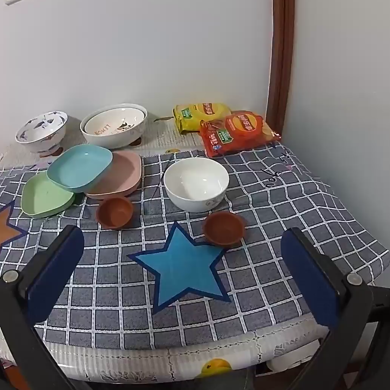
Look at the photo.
Find the true width of the white bowl at <196, 184>. [mm] Tell me briefly. Roughly 121 mm.
